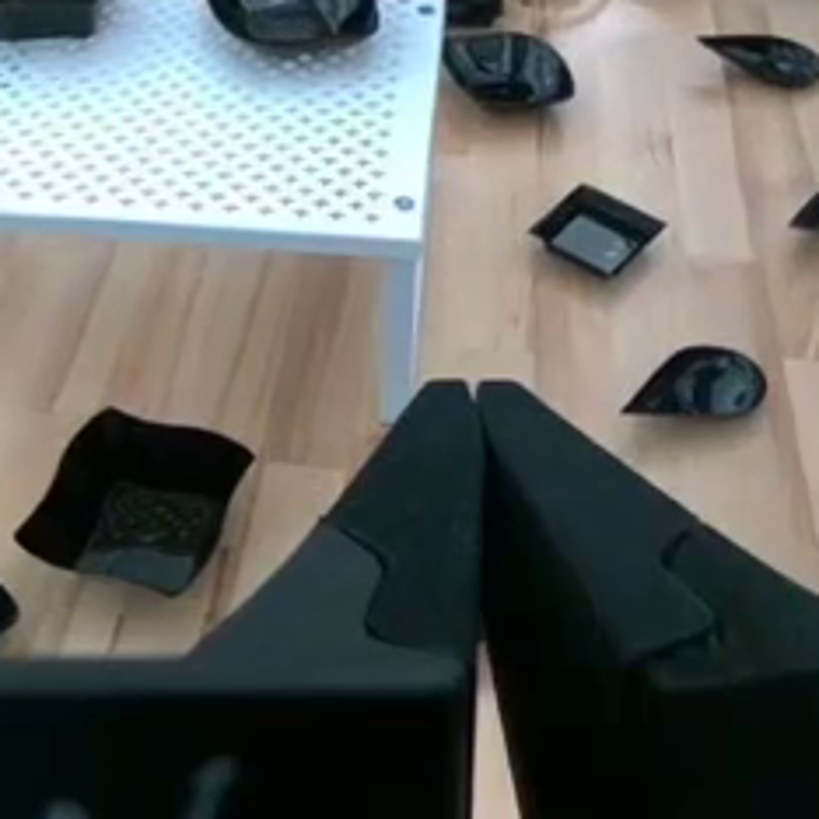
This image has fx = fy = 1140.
1. To grasp the glossy black polygonal mini plate at (131,516), what opening width is needed? (in cm) Just the number.
8.2
2. the depth at the small black plate at (596,232)? (in cm) Just the number.
70.0
3. Compute the depth of the glossy black polygonal mini plate at (131,516) in camera coordinates. (in cm) Just the number.
53.0
4. What distance is there between the glossy black polygonal mini plate at (131,516) and the small black plate at (596,232)? (in cm) Just the number.
33.1
